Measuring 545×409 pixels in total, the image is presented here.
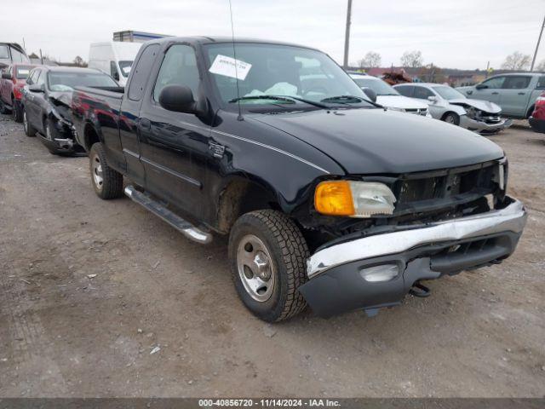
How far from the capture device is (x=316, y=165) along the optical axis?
2.44 metres

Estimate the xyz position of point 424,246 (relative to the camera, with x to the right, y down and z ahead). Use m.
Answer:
(0.86, 0.24, 2.41)

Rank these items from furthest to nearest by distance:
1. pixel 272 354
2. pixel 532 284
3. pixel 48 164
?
pixel 48 164 > pixel 532 284 > pixel 272 354

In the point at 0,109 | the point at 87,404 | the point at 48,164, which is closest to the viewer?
the point at 87,404

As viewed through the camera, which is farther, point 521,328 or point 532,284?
point 532,284

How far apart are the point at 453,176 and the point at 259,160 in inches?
48.9

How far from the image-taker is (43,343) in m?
2.79

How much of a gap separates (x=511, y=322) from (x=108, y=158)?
4525 millimetres

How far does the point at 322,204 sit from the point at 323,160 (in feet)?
0.83

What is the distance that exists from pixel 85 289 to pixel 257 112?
6.54 feet

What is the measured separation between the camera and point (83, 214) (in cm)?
521

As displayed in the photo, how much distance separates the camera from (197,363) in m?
2.63

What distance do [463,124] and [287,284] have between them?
10777 mm

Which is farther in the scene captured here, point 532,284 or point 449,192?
point 532,284

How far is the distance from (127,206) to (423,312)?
153 inches

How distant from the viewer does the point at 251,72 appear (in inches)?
136

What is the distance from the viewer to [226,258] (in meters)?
4.08

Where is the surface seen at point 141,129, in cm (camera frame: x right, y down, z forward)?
(-125, -72, 407)

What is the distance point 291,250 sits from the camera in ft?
8.70

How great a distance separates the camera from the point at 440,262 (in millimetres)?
2506

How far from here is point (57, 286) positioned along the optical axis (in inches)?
138

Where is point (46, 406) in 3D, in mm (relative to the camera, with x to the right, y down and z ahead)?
(-1207, 1079, 2271)
